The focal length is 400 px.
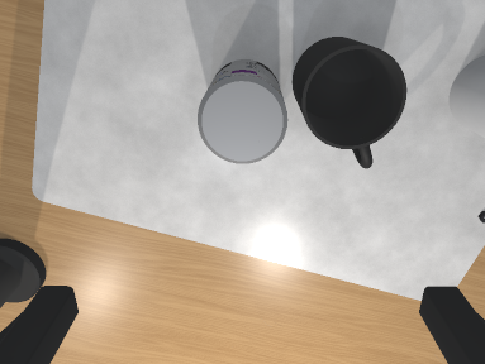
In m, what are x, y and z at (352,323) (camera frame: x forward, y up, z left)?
(0.547, -0.195, -0.152)

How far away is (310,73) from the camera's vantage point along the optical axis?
32.4cm

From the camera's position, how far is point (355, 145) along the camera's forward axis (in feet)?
1.137

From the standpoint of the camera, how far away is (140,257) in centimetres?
51.3

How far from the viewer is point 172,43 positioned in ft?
1.344

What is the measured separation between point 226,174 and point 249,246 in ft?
0.333

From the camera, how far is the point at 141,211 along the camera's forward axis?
1.596 feet

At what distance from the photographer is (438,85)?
419 millimetres

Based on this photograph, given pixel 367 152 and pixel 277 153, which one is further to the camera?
pixel 277 153

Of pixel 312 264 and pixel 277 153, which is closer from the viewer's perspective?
pixel 277 153

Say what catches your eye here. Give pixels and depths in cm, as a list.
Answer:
- mug (348,94): 42.1 cm
- nut (483,215): 46.9 cm
- can (243,113): 32.4 cm

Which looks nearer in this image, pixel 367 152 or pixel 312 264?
pixel 367 152

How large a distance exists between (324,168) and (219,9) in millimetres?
201

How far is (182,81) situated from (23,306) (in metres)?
0.391

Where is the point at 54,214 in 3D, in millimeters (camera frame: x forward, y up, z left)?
(491, -40, 230)

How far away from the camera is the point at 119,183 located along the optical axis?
0.472 meters

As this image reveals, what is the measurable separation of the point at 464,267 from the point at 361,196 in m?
0.172

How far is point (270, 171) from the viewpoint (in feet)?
1.513
